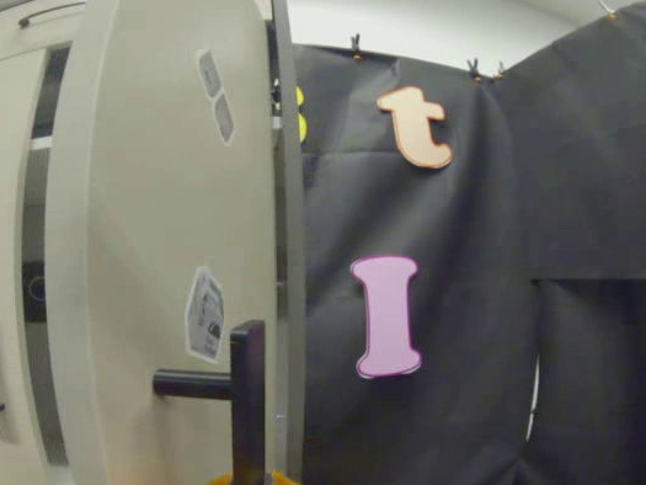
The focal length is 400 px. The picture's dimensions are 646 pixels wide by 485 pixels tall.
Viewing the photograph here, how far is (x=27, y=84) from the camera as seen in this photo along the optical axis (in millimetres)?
331

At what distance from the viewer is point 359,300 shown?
3.089ft

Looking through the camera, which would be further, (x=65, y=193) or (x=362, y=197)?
(x=362, y=197)

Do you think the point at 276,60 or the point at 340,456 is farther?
the point at 340,456

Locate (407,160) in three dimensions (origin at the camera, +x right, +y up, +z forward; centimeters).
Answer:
(23.6, 26.0, 105.5)

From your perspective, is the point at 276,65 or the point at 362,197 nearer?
the point at 276,65

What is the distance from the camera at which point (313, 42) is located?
1.122 metres

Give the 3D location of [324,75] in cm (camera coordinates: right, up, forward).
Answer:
(2.7, 56.1, 107.5)

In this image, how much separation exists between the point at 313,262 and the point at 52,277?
0.854m

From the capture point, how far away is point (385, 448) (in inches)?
35.28

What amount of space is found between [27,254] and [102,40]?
2.305ft

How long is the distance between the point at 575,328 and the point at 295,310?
93.2cm

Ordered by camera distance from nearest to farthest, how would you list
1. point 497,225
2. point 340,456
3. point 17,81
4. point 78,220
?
point 78,220 < point 17,81 < point 340,456 < point 497,225

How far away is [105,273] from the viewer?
93 millimetres

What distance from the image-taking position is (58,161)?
3.41 inches

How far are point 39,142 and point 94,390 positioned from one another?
397 millimetres

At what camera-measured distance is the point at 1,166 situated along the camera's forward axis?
0.309m

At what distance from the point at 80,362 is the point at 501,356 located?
1122 millimetres

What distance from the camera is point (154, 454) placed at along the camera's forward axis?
104 millimetres

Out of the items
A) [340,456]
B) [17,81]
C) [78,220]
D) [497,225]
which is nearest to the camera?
[78,220]

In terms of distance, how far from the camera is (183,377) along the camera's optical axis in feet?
0.368

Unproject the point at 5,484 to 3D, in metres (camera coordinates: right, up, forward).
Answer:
(-0.351, -0.293, 0.251)

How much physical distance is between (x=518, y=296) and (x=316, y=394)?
0.655 meters
